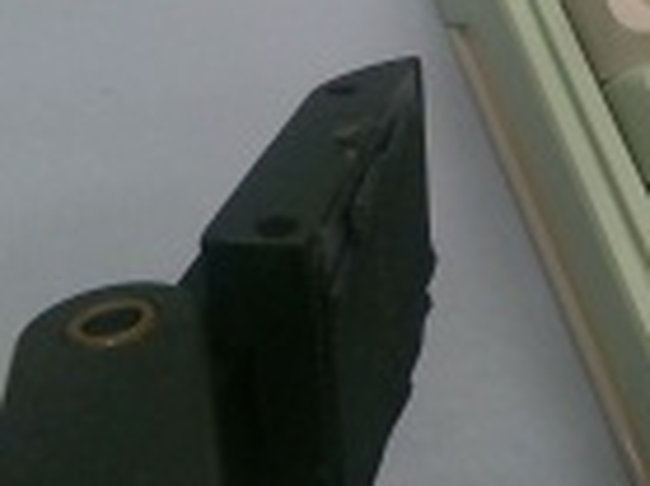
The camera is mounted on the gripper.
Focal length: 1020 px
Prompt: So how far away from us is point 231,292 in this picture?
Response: Looks like 7.5 centimetres.

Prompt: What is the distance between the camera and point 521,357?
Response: It's about 15.7 centimetres away.

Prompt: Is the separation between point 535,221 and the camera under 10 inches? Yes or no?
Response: yes

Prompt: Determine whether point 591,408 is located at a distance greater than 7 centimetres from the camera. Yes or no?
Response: yes

